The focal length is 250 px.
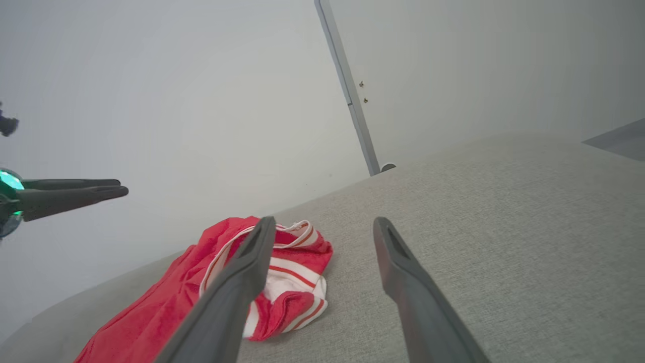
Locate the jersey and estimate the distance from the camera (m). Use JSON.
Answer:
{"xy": [167, 307], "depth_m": 0.273}

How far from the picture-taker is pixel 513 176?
0.30 m

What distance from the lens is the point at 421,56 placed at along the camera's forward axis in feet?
1.95

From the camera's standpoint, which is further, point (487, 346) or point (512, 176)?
point (512, 176)

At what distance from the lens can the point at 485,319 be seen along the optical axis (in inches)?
6.94

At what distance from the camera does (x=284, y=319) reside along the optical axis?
19.1 cm

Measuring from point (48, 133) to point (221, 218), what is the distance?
0.43 m

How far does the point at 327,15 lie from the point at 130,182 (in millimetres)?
592

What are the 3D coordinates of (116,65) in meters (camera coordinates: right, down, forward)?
(-0.422, -0.242, 0.495)

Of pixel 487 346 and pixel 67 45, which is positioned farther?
pixel 67 45

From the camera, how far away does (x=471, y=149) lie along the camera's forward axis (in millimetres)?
396

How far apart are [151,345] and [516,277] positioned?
337mm

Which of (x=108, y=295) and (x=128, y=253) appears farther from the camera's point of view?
(x=128, y=253)

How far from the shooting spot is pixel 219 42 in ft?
1.63

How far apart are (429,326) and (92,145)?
745mm

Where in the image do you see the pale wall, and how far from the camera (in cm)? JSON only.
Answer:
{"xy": [201, 101], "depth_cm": 53.8}

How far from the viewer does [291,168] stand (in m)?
0.61

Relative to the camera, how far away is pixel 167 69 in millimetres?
509

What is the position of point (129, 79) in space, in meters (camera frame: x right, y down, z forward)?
(-0.403, -0.219, 0.509)
